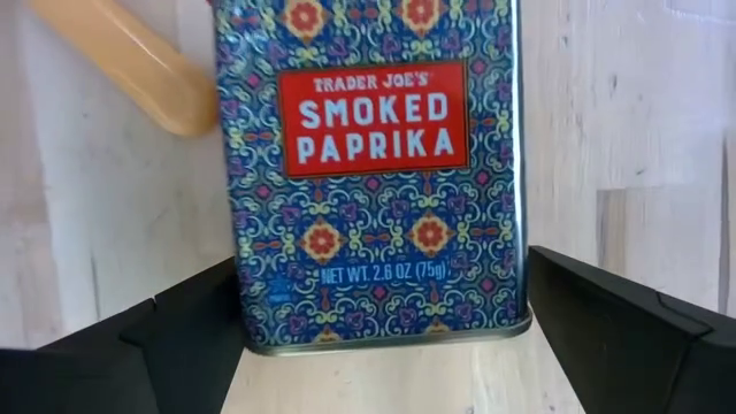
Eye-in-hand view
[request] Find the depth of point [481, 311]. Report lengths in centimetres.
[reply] Around 7.7 cm.
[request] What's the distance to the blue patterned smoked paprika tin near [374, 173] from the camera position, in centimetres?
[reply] Around 7.5 cm.
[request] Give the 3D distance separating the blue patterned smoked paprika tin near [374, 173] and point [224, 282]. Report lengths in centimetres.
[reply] Around 4.2 cm.
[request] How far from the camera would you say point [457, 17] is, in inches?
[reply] Around 2.8 in.
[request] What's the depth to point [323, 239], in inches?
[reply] Around 3.0 in.
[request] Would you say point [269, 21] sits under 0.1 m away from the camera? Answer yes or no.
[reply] Yes.
